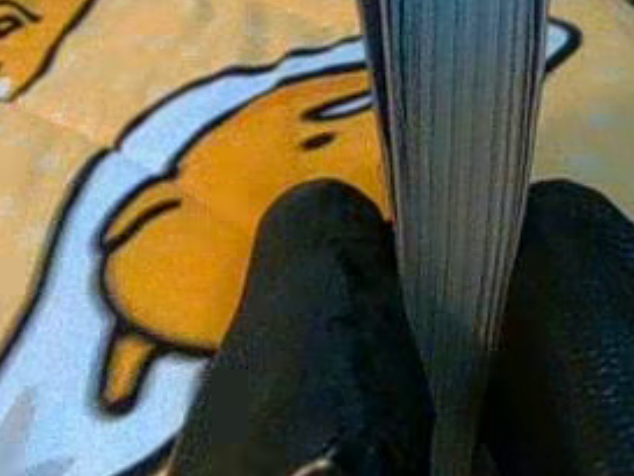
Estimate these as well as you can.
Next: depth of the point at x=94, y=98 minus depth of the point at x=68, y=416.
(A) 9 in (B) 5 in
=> B
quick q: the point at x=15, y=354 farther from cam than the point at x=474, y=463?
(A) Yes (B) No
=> A
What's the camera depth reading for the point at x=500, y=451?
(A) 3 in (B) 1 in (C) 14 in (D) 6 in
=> A
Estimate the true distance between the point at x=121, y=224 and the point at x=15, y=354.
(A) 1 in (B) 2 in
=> B
